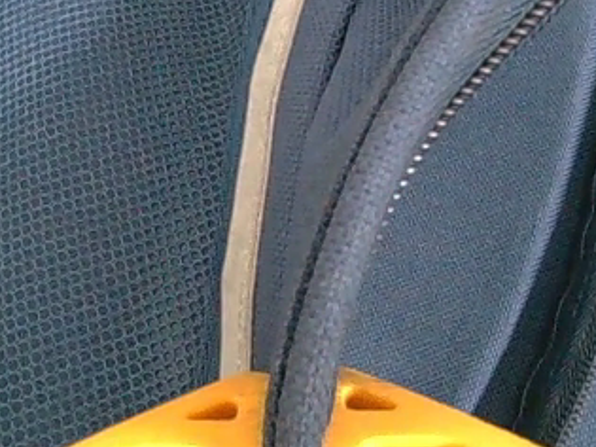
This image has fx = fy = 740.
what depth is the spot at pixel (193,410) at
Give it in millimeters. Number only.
82
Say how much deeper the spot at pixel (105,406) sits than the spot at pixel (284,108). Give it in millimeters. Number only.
27
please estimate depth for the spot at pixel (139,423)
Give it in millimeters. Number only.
79
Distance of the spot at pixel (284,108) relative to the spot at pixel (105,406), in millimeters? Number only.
65
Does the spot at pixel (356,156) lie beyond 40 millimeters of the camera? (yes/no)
yes
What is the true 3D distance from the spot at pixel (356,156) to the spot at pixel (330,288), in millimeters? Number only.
12
